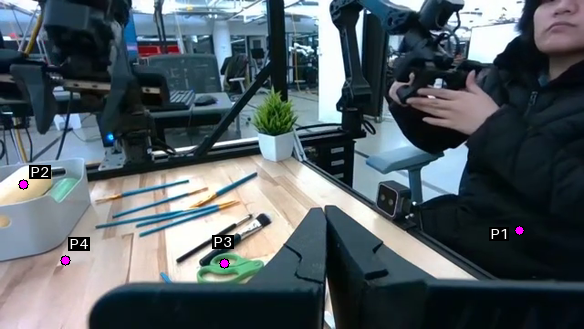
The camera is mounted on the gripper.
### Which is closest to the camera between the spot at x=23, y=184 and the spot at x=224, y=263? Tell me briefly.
Should be the spot at x=224, y=263.

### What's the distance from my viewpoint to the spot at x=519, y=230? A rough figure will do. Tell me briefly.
Somewhere near 17 inches.

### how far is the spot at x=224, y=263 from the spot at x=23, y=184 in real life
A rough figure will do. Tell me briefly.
That's roughly 13 inches.

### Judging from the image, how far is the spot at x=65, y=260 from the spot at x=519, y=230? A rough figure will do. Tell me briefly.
My estimate is 26 inches.

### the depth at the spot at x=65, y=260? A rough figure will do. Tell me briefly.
Somewhere near 15 inches.

